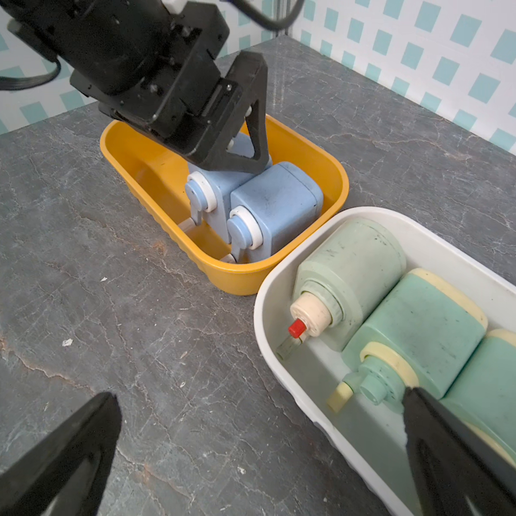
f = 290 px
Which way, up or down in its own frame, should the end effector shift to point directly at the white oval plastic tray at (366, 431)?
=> Down.
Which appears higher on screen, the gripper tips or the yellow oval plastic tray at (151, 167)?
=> The yellow oval plastic tray at (151, 167).
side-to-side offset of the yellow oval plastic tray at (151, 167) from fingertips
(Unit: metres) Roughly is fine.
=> Left: 0.14 metres.
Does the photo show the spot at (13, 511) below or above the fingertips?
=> Below.
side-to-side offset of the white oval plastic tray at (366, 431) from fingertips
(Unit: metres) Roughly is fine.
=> Right: 0.08 metres.
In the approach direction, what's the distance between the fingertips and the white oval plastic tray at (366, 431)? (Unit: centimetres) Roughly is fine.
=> 7 centimetres.
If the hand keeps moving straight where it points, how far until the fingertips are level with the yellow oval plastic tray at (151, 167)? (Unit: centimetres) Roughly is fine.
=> 30 centimetres.
